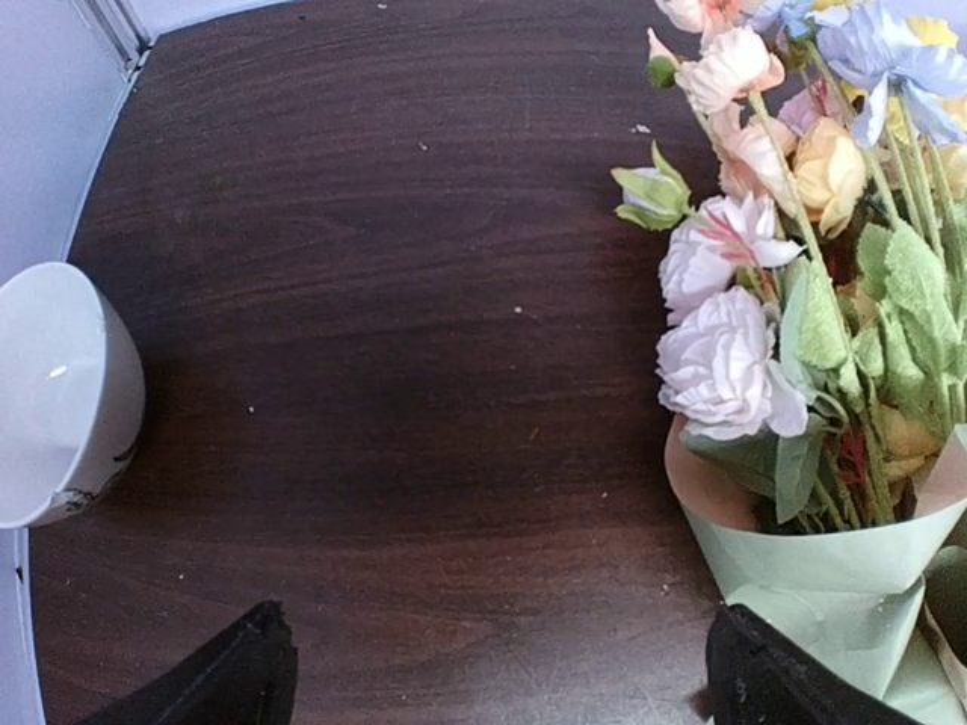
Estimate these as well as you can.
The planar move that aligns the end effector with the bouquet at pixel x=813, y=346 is 10.9 cm right and 3.3 cm up.
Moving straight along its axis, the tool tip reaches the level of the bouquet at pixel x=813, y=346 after 8.3 cm.
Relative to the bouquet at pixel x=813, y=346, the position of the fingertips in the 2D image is lower.
